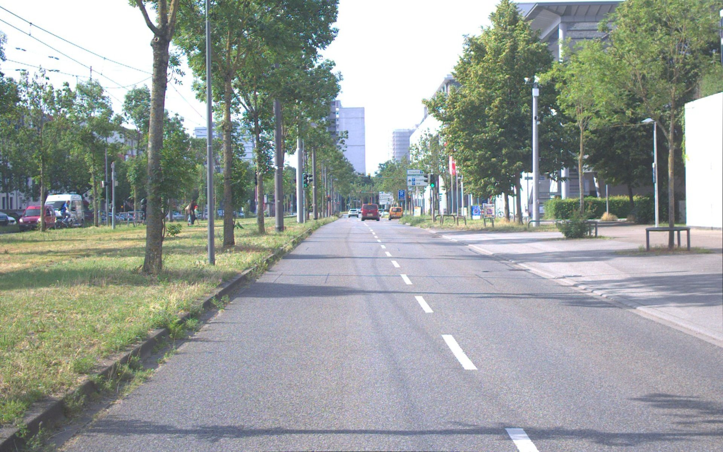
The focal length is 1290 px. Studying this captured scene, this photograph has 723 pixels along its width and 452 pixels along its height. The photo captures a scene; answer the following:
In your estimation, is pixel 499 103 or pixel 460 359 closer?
pixel 460 359

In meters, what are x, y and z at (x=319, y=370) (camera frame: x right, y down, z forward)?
(-0.35, 1.31, 11.42)

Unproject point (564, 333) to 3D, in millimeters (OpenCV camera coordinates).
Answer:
(2401, 1304, 15073)

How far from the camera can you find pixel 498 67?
6390 cm

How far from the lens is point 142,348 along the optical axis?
11.8 metres

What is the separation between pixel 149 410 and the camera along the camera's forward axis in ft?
30.5

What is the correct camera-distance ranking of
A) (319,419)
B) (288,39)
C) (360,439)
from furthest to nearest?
1. (288,39)
2. (319,419)
3. (360,439)

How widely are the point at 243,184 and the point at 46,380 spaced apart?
2508 centimetres

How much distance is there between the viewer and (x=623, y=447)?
8046 millimetres

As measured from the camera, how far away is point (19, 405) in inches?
323

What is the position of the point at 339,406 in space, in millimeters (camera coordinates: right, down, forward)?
(-147, 1363, 9565)

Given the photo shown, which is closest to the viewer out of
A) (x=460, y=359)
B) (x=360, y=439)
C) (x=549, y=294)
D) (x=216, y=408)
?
(x=360, y=439)

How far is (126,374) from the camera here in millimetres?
10431

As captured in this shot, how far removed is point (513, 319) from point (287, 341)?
160 inches

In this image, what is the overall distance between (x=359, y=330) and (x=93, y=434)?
6911 millimetres

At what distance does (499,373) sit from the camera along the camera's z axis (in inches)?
452

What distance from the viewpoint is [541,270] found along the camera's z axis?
28.9 metres

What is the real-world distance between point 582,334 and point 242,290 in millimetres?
7374

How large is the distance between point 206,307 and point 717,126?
42.2 metres

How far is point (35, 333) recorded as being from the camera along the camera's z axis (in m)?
12.9

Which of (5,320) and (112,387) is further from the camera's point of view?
(5,320)

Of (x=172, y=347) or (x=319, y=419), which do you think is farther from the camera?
(x=172, y=347)

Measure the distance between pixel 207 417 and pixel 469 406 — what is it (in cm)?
198
